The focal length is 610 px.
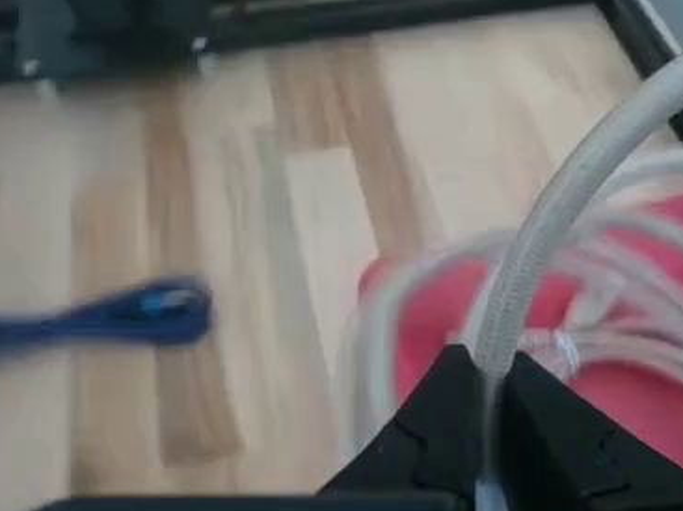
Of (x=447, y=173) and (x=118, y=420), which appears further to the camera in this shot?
(x=447, y=173)

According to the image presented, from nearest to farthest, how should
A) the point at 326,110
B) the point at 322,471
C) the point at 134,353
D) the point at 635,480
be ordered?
the point at 635,480 → the point at 322,471 → the point at 134,353 → the point at 326,110

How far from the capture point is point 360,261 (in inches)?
14.31

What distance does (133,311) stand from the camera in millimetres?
342

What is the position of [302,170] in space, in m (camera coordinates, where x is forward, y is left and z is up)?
(0.403, 0.024, 0.055)

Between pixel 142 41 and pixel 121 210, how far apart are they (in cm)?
12.5

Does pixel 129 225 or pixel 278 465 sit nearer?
pixel 278 465

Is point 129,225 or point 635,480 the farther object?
point 129,225

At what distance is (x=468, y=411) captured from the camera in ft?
0.255

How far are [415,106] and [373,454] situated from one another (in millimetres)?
384

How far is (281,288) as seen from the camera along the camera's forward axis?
357 millimetres

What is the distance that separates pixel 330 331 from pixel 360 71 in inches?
8.16

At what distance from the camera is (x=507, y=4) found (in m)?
0.471

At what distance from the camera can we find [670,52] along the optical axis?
419 mm

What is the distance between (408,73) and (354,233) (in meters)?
0.144

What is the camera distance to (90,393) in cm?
33.3

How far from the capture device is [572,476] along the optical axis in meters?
0.060

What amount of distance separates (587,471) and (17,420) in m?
0.332

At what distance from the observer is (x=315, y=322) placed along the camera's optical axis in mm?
345

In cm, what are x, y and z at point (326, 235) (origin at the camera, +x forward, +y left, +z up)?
(37.5, 0.8, 1.2)

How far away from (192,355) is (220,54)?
0.236 meters

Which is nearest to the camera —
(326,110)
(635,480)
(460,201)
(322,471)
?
(635,480)

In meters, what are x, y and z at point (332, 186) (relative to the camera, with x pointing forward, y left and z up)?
(0.394, 0.004, 0.044)
